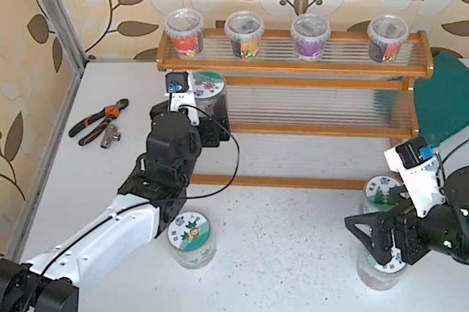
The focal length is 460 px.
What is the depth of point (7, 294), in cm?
45.8
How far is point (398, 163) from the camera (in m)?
0.574
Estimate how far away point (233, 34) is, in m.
0.790
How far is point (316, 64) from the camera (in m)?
0.822
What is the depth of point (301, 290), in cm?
86.0
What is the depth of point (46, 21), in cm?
112.2
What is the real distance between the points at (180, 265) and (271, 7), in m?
0.630
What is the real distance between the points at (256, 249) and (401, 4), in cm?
67.5
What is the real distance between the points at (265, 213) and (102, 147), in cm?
40.7
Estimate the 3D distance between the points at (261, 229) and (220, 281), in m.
0.127
